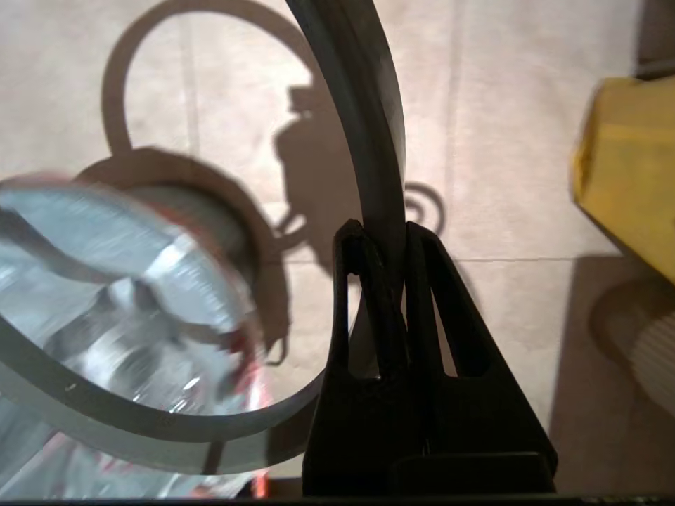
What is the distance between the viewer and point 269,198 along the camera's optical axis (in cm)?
55.5

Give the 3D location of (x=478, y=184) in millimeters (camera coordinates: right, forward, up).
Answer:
(174, 558, 86)

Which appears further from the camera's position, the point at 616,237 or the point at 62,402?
the point at 616,237

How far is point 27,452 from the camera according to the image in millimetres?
357

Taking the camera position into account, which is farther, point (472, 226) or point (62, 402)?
point (472, 226)

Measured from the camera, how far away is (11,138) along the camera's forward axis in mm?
523

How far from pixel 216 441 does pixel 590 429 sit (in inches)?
25.38

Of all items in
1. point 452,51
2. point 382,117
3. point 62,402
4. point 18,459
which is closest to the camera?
point 382,117

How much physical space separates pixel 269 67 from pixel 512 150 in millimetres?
305

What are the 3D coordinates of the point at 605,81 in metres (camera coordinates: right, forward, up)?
(0.324, 0.533, 0.209)

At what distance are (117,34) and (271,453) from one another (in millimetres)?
496

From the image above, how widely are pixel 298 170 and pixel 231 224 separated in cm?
10.3

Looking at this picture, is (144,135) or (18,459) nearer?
(18,459)

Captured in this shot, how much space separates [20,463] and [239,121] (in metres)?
0.379

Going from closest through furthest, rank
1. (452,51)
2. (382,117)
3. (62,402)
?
(382,117), (62,402), (452,51)

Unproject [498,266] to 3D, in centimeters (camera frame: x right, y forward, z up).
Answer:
(21.0, 58.6, -1.7)

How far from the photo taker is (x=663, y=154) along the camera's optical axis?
1.442 feet

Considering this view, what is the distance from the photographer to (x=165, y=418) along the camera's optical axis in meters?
0.221

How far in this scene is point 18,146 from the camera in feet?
1.724

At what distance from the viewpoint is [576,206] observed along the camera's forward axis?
57.2 cm

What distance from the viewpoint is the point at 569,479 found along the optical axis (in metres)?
0.670

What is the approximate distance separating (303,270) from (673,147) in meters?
0.423

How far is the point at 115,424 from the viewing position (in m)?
0.214
